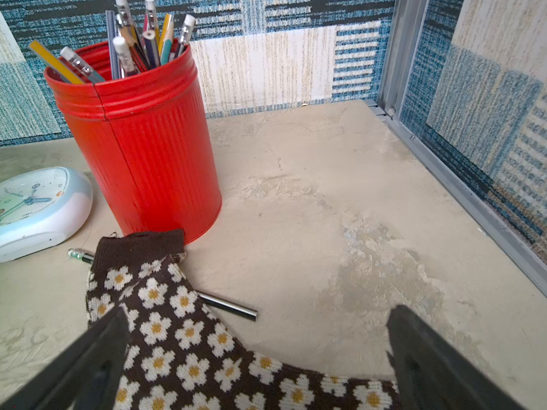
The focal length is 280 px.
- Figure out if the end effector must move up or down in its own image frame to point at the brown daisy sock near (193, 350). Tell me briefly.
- Looks like down.
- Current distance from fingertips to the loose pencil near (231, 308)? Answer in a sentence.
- The fingertips are 0.136m from the loose pencil near (231, 308).
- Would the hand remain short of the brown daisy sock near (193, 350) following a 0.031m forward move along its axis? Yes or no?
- Yes.
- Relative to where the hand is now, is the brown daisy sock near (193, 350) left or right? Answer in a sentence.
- Pretty sure it's left.
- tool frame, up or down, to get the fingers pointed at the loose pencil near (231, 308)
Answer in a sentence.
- In the gripper's own frame, pointing straight at the loose pencil near (231, 308) requires the gripper to move down.
